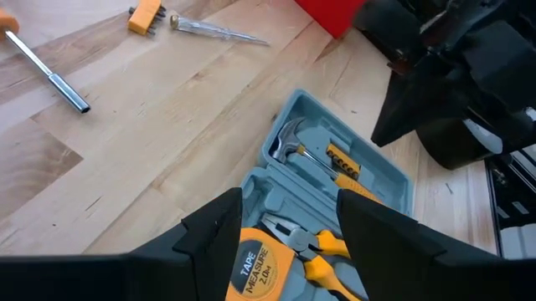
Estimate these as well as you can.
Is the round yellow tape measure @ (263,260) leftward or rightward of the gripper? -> left
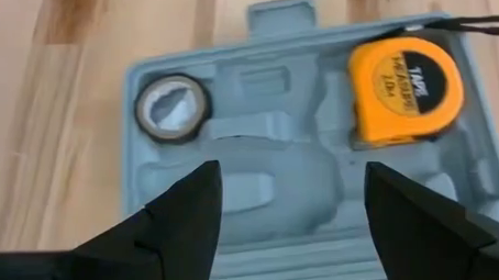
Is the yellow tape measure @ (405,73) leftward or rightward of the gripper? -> right
